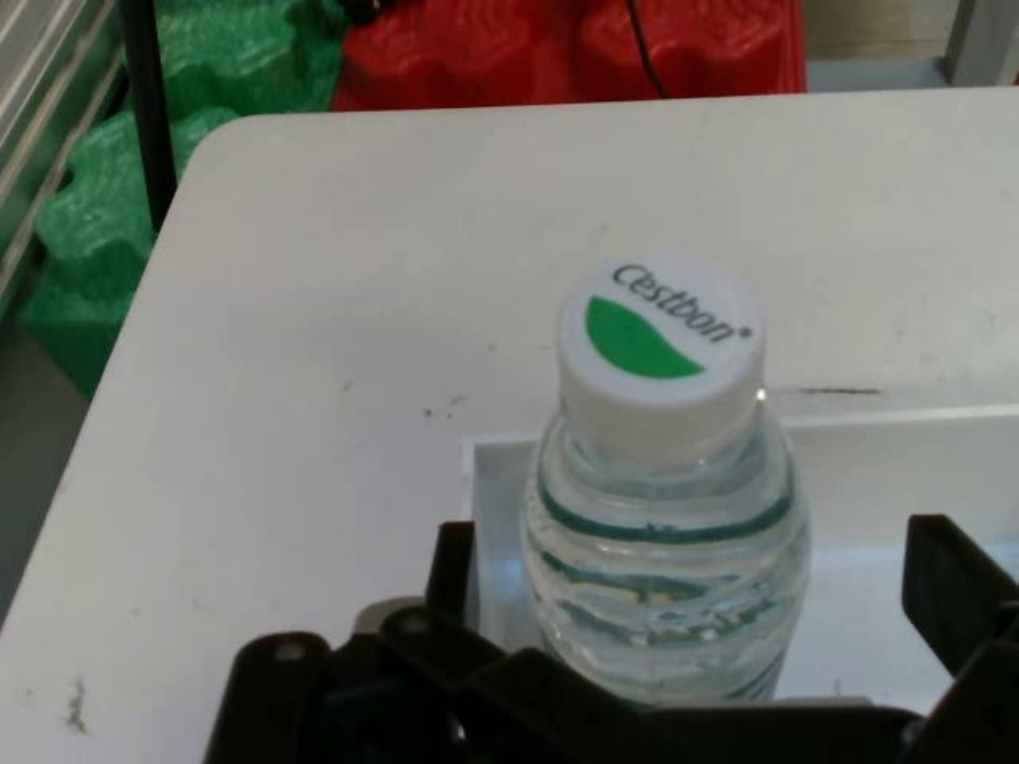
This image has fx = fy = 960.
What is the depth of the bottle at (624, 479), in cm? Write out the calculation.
Actual span ~ 5.1 cm
Edge pixels: (529, 479), (798, 479)
Apparent span = 798 - 529 = 269 px
Distance = focal length * actual span / apparent span = 960 * 5.1 / 269 = 18.2 cm
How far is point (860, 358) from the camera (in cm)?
36.6
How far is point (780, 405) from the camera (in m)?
0.361
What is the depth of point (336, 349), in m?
0.400
